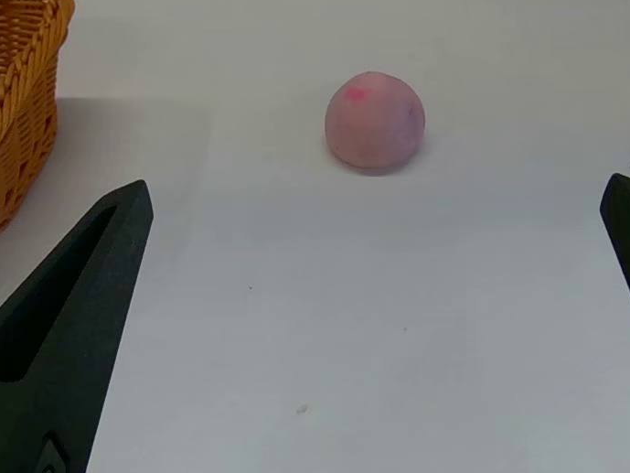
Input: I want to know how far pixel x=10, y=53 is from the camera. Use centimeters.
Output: ~38.8 centimeters.
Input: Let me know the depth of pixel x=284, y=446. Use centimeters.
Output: ~24.7 centimeters.
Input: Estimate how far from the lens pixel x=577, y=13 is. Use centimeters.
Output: ~49.5 centimeters.
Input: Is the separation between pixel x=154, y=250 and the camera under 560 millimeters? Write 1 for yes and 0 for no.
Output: 1
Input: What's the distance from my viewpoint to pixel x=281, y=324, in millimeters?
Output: ~288 millimeters.
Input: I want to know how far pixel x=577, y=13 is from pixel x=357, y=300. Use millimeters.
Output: ~361 millimeters.
